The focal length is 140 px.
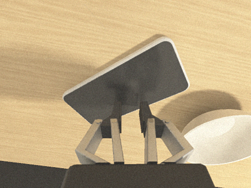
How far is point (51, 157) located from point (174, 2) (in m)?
0.329

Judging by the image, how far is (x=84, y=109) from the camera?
0.184 metres

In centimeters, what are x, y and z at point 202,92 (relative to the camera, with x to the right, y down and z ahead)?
(9.5, -0.1, 17.4)

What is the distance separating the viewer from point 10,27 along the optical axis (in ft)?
0.426

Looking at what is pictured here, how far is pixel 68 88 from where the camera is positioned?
174 millimetres

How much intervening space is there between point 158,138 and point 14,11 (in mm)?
240

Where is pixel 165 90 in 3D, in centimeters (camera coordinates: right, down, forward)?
(4.6, -0.4, 16.2)

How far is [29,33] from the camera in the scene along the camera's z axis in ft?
0.436

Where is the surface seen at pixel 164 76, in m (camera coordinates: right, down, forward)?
(0.042, -0.018, 0.151)

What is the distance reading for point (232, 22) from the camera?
0.409ft

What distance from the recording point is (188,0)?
115 millimetres

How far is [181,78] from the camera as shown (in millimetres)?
152

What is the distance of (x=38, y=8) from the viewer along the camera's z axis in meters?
0.120

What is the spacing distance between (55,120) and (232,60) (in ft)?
0.779

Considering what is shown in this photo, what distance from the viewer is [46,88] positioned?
0.174 metres

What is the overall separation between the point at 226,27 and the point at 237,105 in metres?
0.110

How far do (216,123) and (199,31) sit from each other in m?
0.137
